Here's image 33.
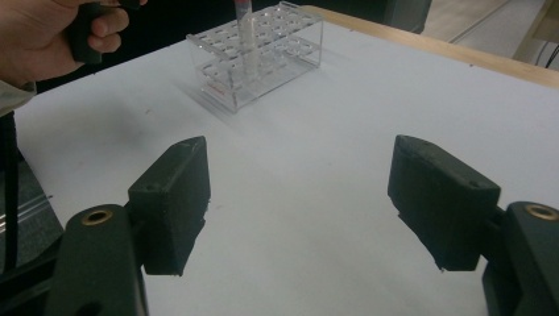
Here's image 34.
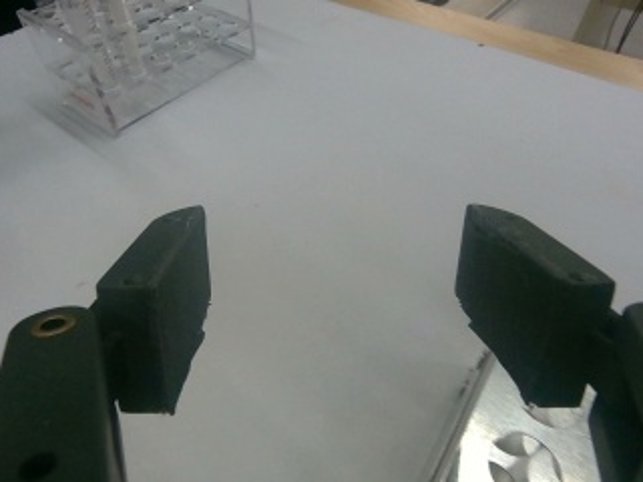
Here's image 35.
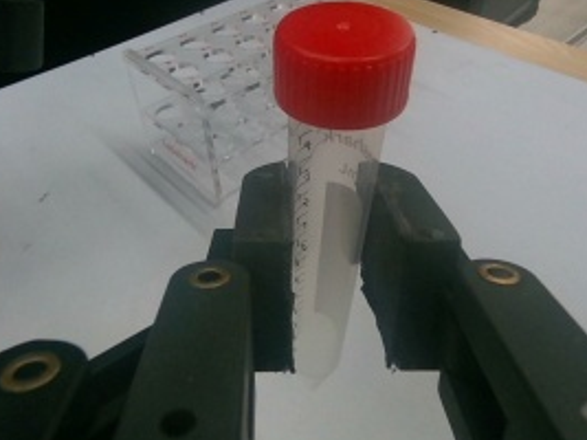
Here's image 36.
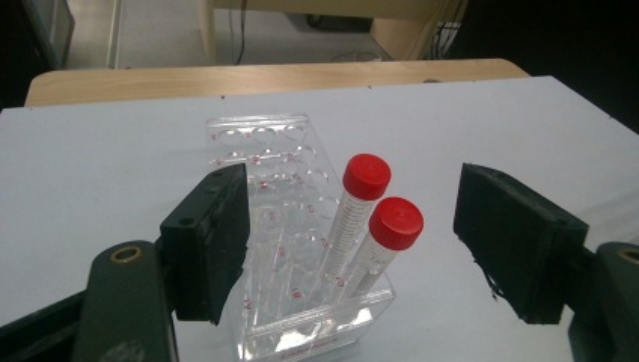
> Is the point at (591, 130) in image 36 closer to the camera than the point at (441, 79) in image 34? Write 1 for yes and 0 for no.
0
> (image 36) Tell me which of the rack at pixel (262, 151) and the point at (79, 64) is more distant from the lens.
point at (79, 64)
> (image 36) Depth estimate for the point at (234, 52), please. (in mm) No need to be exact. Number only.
1748
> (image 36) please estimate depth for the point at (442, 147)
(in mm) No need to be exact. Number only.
390
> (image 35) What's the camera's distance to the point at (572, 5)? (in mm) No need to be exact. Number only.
2106
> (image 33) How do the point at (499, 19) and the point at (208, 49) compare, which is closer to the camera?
point at (208, 49)
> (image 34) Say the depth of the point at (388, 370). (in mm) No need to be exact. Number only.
212
